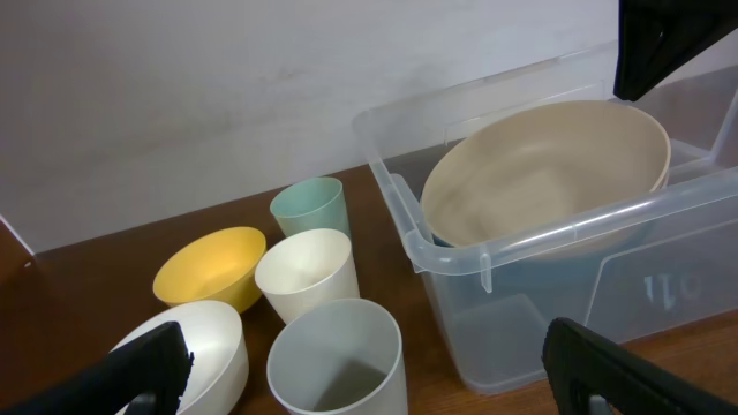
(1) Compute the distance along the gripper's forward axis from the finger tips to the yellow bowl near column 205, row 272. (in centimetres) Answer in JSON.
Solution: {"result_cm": 28.2}
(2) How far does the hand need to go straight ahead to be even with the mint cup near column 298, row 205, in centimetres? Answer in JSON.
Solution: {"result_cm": 28.7}
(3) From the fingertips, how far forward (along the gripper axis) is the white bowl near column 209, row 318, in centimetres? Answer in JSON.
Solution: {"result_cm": 18.0}
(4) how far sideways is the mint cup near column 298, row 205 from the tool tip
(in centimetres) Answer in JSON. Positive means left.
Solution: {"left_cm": 7.7}
